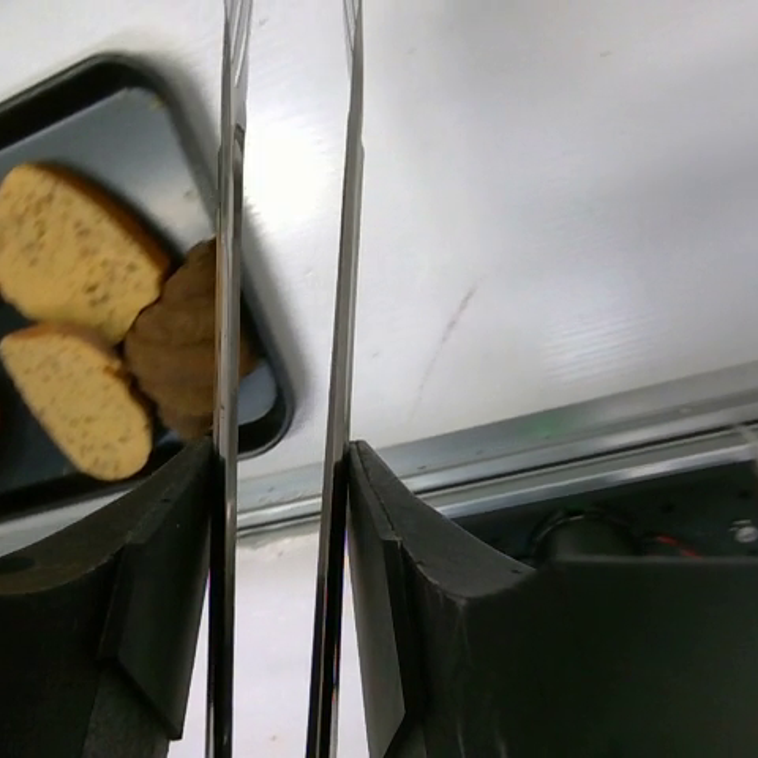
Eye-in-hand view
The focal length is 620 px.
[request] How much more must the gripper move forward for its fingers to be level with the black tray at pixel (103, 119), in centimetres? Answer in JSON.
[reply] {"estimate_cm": 25.7}
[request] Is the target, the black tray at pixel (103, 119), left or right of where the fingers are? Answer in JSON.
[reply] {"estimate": "left"}
